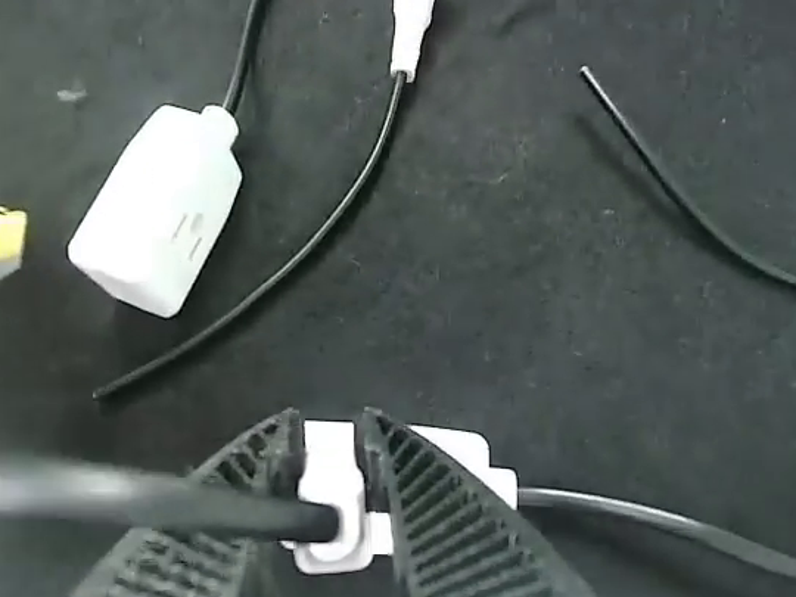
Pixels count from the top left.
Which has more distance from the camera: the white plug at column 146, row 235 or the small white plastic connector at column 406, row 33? small white plastic connector
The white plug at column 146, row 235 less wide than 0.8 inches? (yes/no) No
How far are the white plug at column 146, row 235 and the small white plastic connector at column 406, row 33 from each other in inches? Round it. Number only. 4
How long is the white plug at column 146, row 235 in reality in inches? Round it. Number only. 2
